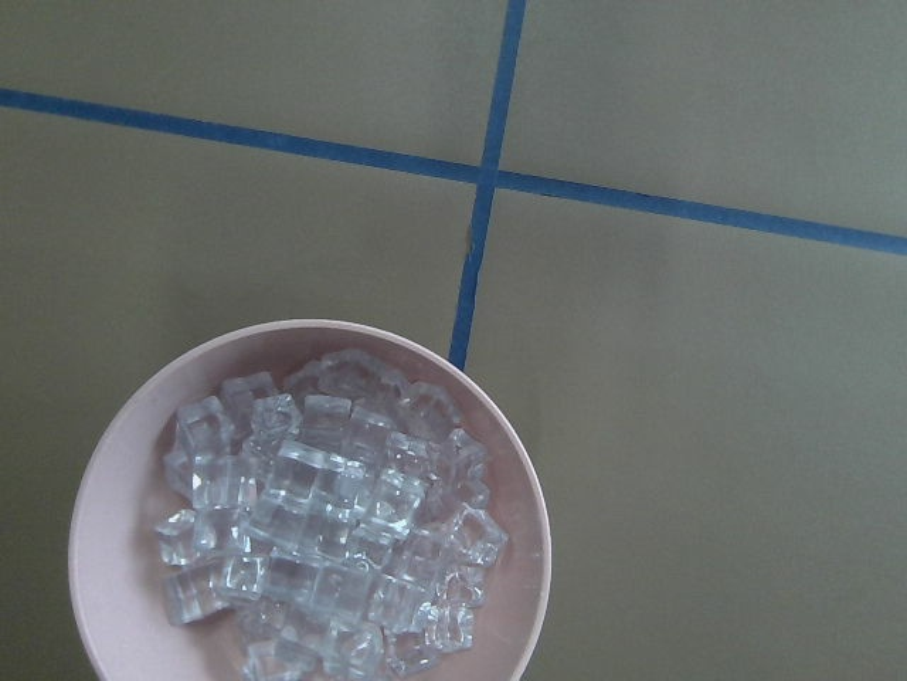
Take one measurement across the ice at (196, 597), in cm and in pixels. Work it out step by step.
Real span ≈ 2.4 cm
Edges: (189, 568), (201, 618)
Span in the image = √((201 − 189)² + (618 − 568)²) = 51 px
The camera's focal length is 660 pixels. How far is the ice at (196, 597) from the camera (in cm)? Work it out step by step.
Depth = focal length × real span / span in the image = 660 × 2.4 / 51 = 31.1 cm
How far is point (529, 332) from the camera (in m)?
0.373
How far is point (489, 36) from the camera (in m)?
0.375
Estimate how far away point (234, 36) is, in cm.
37.3
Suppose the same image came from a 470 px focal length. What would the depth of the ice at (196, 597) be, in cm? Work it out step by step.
Depth = focal length × real span / span in the image = 470 × 2.4 / 51 = 22.1 cm
